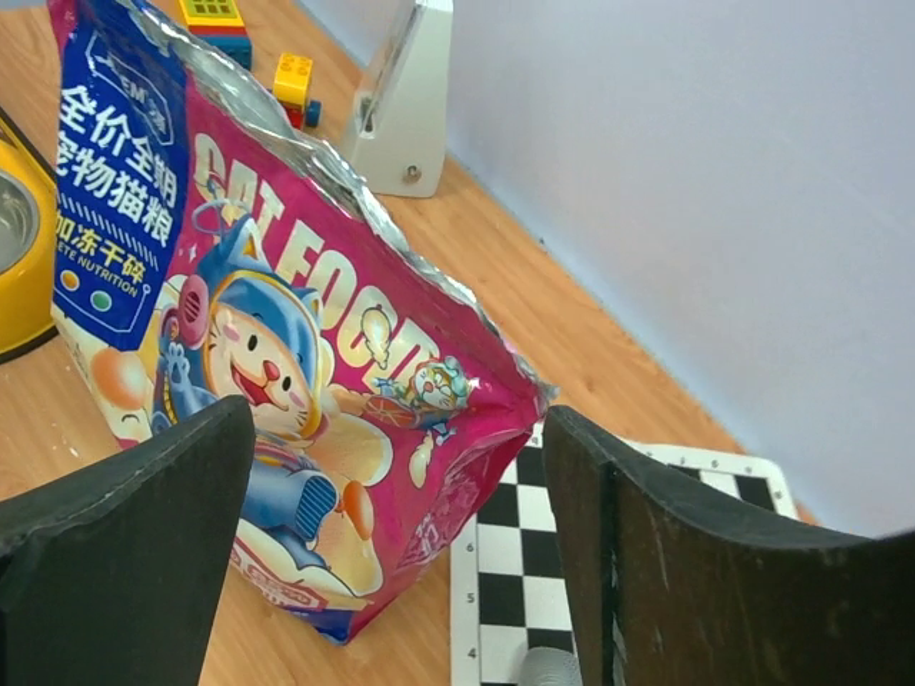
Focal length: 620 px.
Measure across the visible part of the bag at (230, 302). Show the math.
Real size ≈ 27.3 cm
Endpoints: (59, 123), (454, 537)
Size in the image = √((454 - 59)² + (537 - 123)²) = 572 px
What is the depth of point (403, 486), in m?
0.247
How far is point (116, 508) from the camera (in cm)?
8.4
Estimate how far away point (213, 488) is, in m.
0.122
